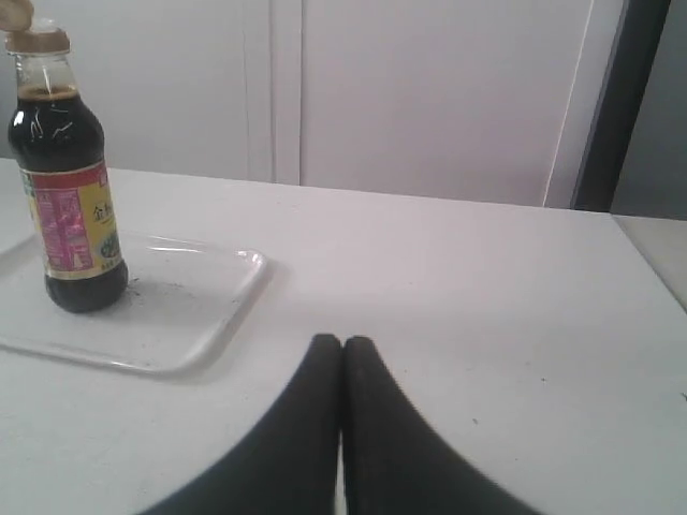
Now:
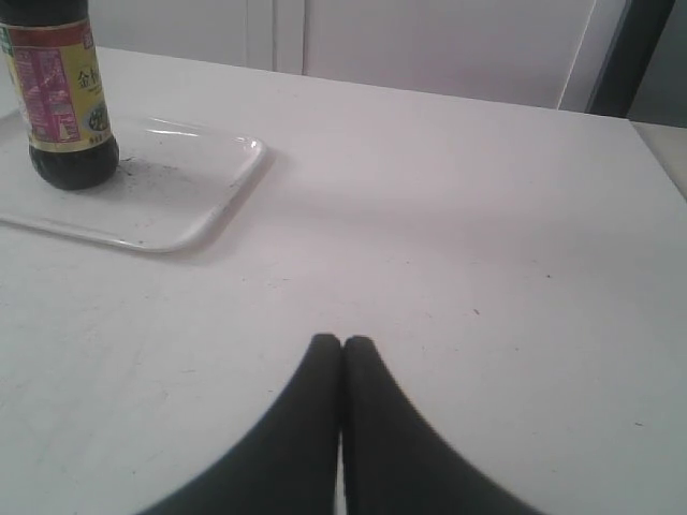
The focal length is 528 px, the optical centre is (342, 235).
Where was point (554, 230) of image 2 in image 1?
[546, 330]
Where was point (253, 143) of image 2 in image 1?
[255, 256]
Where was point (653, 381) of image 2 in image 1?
[652, 488]
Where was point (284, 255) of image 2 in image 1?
[285, 370]
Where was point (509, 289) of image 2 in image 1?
[505, 395]
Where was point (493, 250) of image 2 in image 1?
[487, 355]
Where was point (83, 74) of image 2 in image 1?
[97, 209]
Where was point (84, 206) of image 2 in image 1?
[93, 329]
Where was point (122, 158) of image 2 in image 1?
[131, 278]
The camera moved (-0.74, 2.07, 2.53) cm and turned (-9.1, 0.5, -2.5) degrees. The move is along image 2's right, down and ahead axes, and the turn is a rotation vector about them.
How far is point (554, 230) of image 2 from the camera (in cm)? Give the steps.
Match in image 1: (546, 330)
Lens distortion: small
Without the rotation = (546, 330) rotated by (9.1, -0.5, 2.5) degrees = (535, 253)
Disparity in y = 253 - 230 = 23 px
Pixels from centre = 253 - 235 = 18 px
Depth = (focal length · move down - pixels from centre · move ahead) / disparity = (528 · 2.07 - 18 · 2.53) / 23 = (1092.96 - 45.54) / 23 = 1047.42 / 23 = 45.5 cm
